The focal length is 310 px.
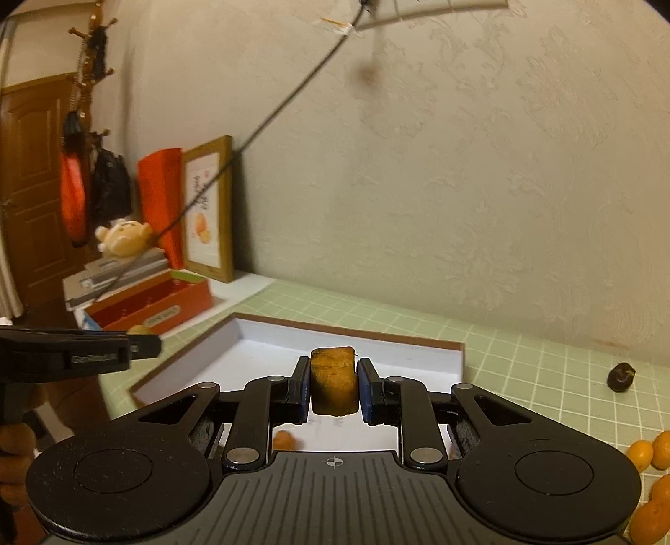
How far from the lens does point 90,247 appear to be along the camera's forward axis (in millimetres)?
1031

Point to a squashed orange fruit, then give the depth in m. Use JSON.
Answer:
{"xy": [333, 385], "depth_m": 0.123}

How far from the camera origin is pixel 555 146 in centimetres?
30.6

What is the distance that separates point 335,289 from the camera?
62.9 cm

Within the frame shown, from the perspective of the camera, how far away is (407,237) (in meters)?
0.497

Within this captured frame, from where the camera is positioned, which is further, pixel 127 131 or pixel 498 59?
pixel 127 131

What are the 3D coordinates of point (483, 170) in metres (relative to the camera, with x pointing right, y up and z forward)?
(0.208, 0.167, 0.384)

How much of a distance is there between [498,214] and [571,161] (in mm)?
137

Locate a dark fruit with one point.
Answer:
(621,377)

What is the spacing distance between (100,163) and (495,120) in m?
1.390

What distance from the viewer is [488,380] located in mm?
330

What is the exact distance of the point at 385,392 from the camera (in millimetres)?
99

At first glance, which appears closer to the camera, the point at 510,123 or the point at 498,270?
the point at 510,123

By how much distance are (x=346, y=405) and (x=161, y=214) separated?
0.910 meters

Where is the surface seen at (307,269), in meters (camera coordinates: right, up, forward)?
(-0.061, 0.042, 0.658)

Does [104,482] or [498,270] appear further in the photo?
[498,270]

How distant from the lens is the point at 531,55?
0.270m

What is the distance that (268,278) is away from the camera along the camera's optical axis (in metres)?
0.716

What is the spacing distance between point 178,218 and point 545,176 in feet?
2.895
